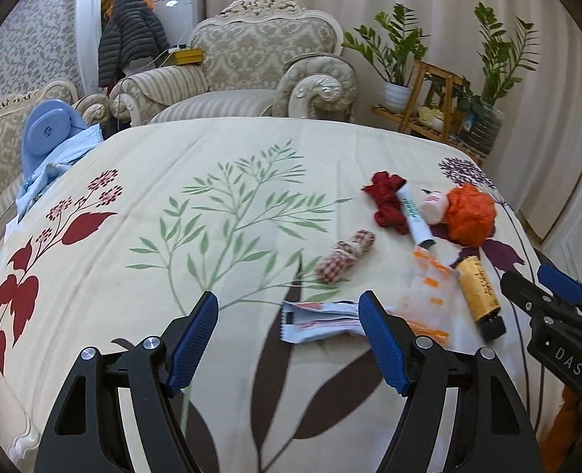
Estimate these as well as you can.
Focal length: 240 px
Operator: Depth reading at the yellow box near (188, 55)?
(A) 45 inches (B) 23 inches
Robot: A
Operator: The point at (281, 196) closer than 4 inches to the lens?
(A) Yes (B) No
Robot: B
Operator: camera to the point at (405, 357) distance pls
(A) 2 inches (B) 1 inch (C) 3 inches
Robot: C
